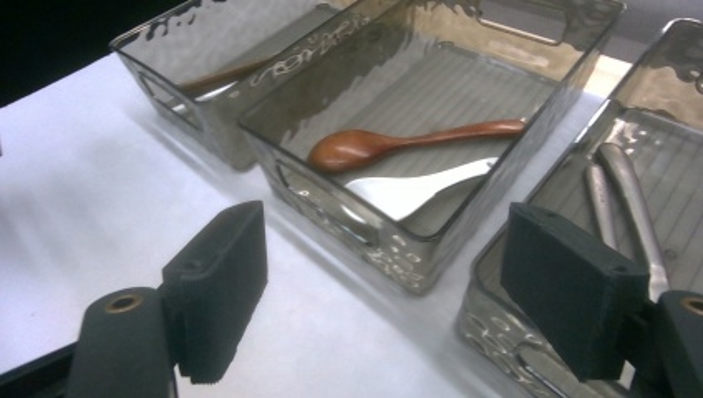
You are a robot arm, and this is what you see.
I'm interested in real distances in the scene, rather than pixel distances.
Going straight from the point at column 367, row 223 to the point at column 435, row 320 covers 0.079 metres.
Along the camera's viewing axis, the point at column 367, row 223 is 0.199 metres out.
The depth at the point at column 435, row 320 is 0.222 metres.
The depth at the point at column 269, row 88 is 0.283 metres.
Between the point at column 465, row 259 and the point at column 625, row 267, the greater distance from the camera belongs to the point at column 465, row 259.
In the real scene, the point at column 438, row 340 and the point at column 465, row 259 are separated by 0.057 metres, point to point.
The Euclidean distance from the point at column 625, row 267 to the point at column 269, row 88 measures 0.264 metres.
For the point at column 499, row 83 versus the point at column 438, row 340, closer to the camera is the point at column 438, row 340.
